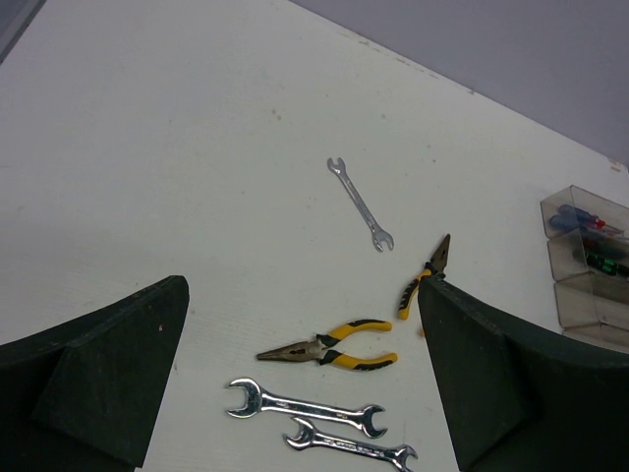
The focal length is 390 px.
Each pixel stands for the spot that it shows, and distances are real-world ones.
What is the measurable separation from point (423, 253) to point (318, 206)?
162mm

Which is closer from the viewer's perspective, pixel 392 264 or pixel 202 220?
pixel 202 220

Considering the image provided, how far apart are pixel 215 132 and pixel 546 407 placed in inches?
18.45

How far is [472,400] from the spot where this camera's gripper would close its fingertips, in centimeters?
7.3

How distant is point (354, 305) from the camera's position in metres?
0.463

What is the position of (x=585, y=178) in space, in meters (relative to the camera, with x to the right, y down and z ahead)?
(0.542, -0.127, 0.767)

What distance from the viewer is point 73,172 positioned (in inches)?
15.43

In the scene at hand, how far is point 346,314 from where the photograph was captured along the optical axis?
1.493ft

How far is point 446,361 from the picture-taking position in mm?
119

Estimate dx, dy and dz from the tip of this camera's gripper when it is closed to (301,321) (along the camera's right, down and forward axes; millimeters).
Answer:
(-12, 73, 281)

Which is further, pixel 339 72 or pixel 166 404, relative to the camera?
pixel 339 72

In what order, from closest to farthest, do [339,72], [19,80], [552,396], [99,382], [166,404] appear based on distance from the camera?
[552,396]
[99,382]
[166,404]
[19,80]
[339,72]

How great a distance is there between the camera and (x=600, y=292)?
0.655 meters

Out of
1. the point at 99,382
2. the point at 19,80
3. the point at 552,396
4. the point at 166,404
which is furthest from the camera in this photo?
the point at 19,80

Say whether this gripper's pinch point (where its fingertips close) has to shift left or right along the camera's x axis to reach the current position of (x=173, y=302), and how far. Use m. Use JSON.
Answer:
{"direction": "left", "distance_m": 0.045}

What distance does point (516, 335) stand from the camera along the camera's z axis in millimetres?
85

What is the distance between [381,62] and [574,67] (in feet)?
1.110

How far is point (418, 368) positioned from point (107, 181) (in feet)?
1.354

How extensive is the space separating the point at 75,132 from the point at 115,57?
0.116m

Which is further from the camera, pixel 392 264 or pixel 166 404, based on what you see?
pixel 392 264

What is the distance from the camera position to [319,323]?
43.8cm

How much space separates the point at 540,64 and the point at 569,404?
0.770m

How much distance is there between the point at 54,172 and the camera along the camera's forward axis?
0.385 meters

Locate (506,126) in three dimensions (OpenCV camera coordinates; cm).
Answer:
(36.0, -21.8, 72.3)

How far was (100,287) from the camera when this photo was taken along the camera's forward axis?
1.199ft

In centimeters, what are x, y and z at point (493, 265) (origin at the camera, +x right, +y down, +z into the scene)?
(26.9, 3.6, 58.1)

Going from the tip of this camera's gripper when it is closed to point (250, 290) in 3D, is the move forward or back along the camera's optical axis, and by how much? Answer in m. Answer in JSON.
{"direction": "forward", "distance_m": 0.271}
